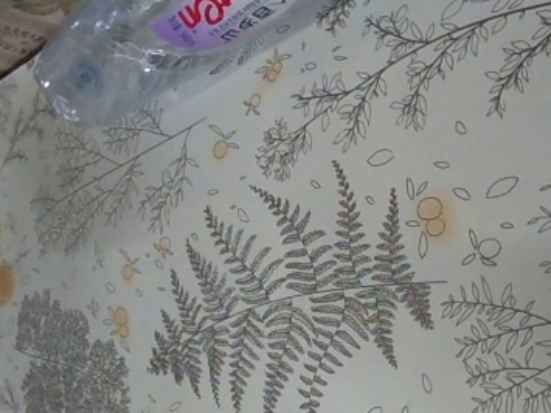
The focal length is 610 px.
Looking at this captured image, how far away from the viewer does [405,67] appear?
213mm

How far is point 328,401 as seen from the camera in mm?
224

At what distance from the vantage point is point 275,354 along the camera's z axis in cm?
24.3

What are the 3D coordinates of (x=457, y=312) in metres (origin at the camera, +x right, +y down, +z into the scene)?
(0.058, 0.034, 0.193)

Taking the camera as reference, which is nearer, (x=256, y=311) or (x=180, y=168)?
(x=256, y=311)

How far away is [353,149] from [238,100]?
66 mm

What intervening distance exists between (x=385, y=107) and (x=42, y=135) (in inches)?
9.86

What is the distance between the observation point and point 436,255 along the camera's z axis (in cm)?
20.0

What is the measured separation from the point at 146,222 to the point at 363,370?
0.467ft

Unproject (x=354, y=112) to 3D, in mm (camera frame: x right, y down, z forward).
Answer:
(29, -34, 226)

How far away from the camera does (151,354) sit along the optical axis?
11.65 inches

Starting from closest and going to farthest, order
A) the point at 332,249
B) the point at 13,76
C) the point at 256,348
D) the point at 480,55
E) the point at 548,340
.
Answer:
the point at 548,340, the point at 480,55, the point at 332,249, the point at 256,348, the point at 13,76

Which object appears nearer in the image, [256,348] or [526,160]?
[526,160]

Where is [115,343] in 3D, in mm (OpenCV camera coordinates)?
(-85, 73, 317)

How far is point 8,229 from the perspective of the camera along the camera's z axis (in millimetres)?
410

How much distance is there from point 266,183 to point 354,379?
87 mm

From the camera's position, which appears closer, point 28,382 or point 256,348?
point 256,348

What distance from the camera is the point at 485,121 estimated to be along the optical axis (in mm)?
193

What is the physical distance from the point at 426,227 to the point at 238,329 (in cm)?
9.7

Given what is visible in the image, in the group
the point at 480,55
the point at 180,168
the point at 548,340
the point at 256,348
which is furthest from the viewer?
the point at 180,168

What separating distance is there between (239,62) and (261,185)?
0.184ft

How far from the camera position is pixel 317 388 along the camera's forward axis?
227 millimetres

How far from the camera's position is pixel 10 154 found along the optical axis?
414 millimetres
